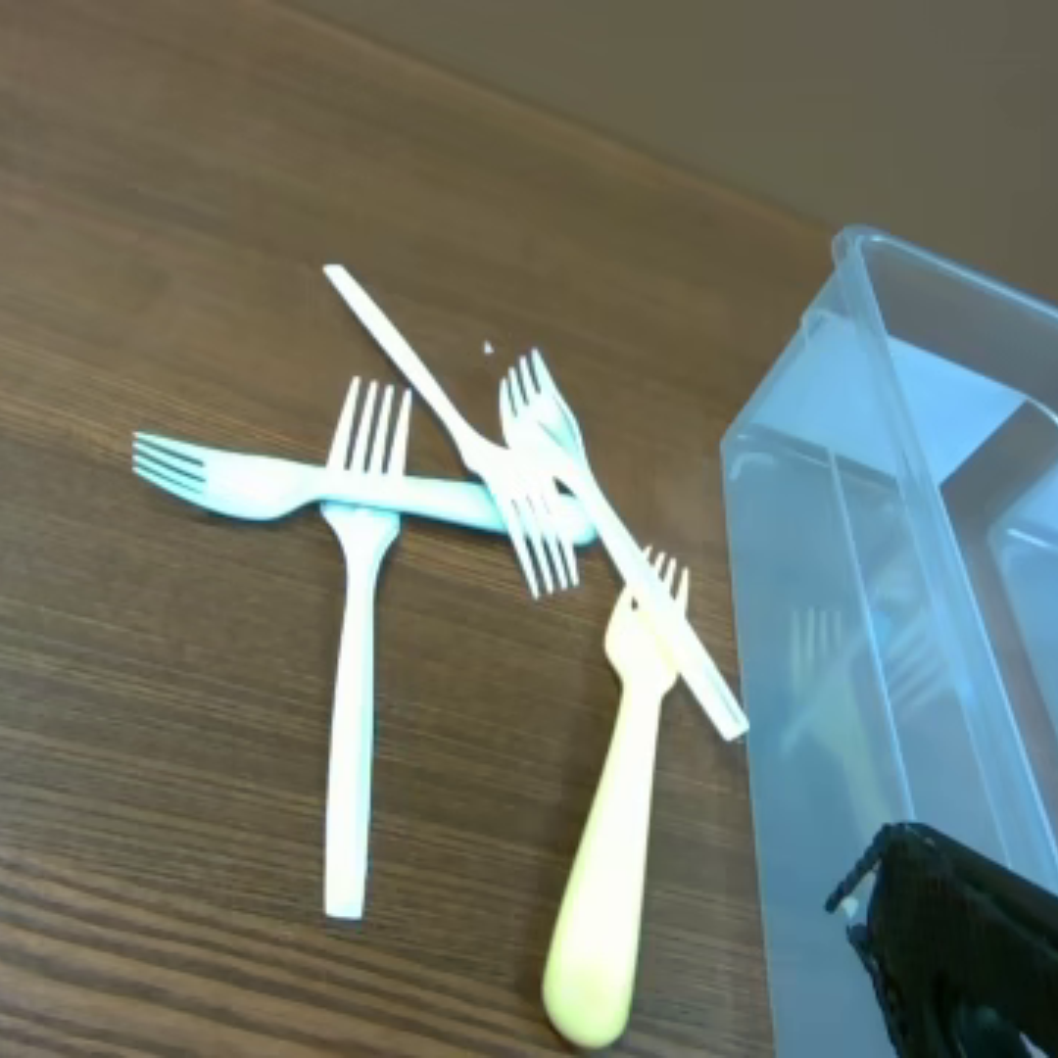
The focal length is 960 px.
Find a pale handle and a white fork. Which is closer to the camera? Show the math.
Pale handle: at (601, 915), depth ~ 23.8 cm
White fork: at (365, 454), depth ~ 32.5 cm
Compare the depths: 23.8 < 32.5
Answer: pale handle
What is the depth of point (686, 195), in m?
0.554
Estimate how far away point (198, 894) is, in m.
0.217
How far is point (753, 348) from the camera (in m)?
0.463
